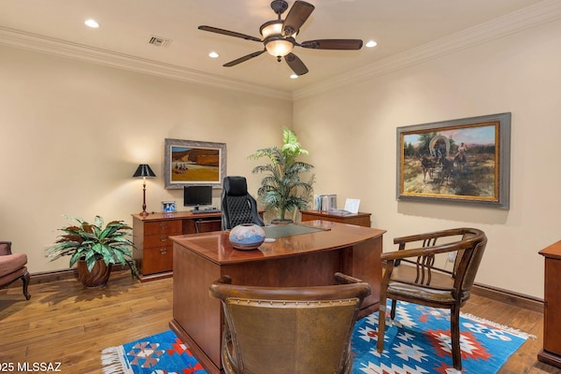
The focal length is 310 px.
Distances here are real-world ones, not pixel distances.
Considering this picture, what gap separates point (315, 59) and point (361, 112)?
1.07 meters

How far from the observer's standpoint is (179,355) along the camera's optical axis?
224 cm

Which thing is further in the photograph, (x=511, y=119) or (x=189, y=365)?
(x=511, y=119)

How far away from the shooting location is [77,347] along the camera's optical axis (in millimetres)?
2344

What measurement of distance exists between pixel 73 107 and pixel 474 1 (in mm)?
4633

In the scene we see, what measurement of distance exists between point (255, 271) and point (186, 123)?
3.41 metres

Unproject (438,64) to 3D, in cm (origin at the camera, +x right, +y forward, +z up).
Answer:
(193, 377, 151)

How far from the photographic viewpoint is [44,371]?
2.06 metres

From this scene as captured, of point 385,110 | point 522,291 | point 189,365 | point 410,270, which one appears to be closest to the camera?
point 189,365

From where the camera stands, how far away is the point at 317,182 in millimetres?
5508

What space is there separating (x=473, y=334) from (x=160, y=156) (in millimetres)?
4325

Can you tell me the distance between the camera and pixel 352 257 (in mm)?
2785

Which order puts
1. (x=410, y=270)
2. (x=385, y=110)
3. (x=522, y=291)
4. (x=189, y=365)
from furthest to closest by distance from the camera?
(x=385, y=110) → (x=522, y=291) → (x=410, y=270) → (x=189, y=365)

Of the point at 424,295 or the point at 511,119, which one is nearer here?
the point at 424,295

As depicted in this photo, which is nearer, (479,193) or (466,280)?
(466,280)

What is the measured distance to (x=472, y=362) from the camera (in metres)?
2.20

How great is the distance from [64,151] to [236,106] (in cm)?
264

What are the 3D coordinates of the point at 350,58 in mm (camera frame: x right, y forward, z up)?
(963, 4251, 1779)

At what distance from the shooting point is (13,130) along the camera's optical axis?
354 cm

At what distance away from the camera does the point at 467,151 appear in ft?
11.5

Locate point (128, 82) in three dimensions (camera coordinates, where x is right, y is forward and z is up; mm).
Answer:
(-2139, 4308, 1468)

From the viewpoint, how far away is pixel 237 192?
387cm

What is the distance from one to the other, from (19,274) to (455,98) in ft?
16.7
